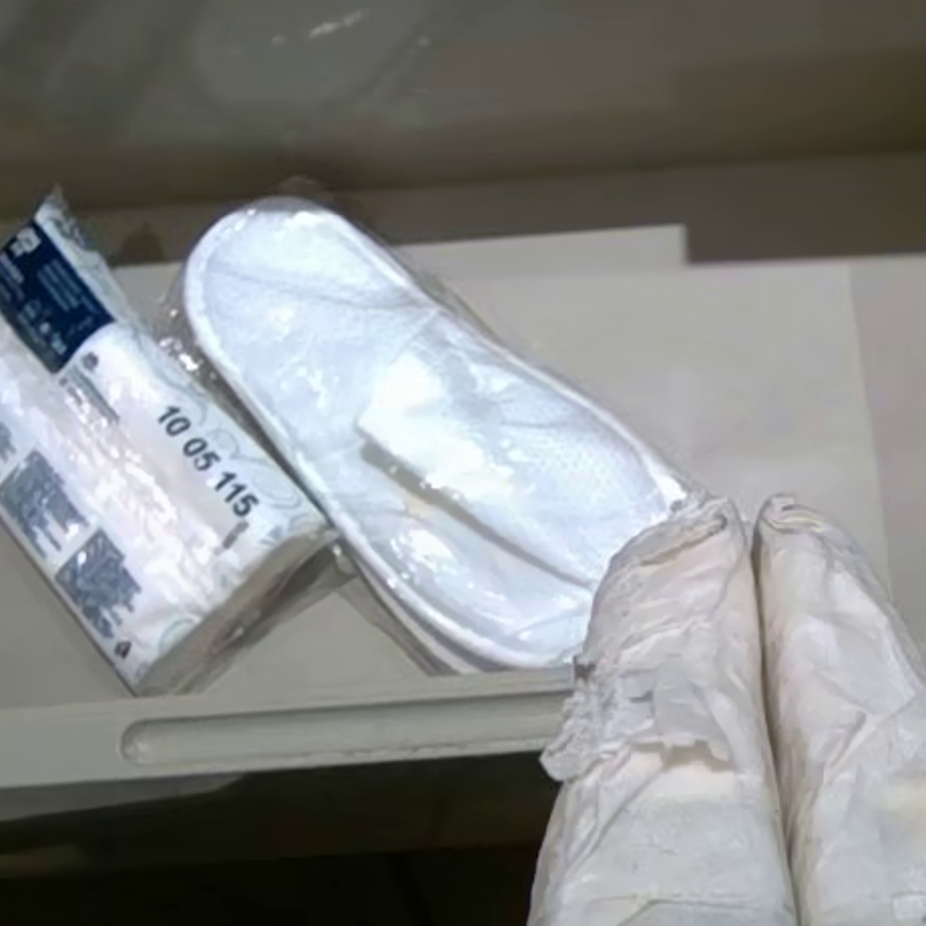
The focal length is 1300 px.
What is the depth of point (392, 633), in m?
0.532
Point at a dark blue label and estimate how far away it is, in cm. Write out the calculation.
Position in the image: (55, 312)
Opposite edges: (5, 247), (79, 345)
Span in the image = √((79 - 5)² + (345 - 247)²) = 123 px
Actual span ≈ 5.3 cm
Depth = focal length · actual span / span in the image = 1300 · 5.3 / 123 = 56.0 cm
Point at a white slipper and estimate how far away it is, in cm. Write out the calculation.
Position in the image: (483, 483)
Opposite edges: (333, 519), (477, 326)
Span in the image = √((477 - 333)² + (519 - 326)²) = 241 px
Actual span ≈ 9.5 cm
Depth = focal length · actual span / span in the image = 1300 · 9.5 / 241 = 51.2 cm
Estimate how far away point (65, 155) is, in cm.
56.2
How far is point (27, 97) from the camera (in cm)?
53.2
